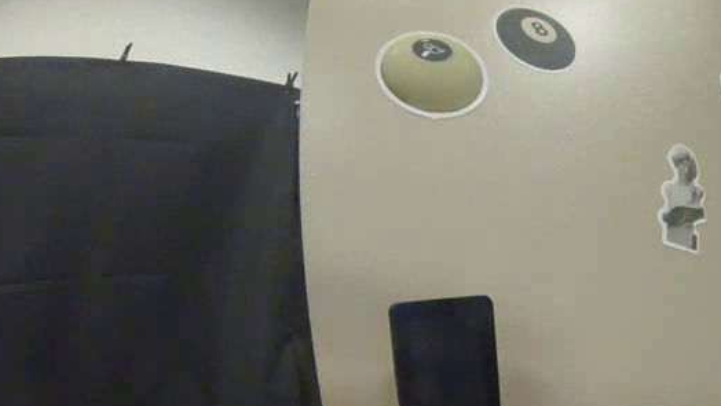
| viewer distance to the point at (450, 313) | 5 inches |
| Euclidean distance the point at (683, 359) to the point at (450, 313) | 6 inches |
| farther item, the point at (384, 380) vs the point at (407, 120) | The point at (407, 120) |
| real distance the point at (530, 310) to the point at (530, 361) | 1 inch |
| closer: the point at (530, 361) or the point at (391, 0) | The point at (530, 361) |
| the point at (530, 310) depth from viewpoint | 6 inches |
